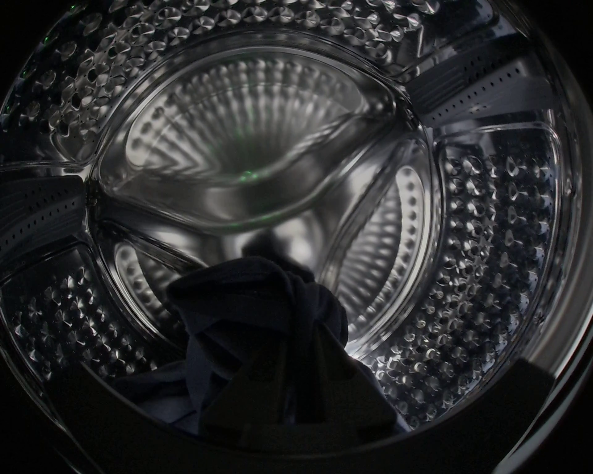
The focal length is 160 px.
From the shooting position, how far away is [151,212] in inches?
5.08

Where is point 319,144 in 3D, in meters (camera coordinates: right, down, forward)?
(0.023, -0.092, 0.146)

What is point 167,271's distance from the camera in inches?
5.69

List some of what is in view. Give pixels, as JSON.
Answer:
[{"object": "drum", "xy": [493, 203]}, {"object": "bunched navy garment", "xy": [259, 301]}]

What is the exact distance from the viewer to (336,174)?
0.15 m

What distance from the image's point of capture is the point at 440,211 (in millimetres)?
194

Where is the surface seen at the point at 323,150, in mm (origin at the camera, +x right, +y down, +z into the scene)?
(26, -85, 145)

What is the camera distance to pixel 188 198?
13.6cm

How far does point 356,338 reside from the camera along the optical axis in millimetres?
227

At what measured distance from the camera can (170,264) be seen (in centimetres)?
14.0

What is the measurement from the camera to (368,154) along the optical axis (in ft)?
0.51
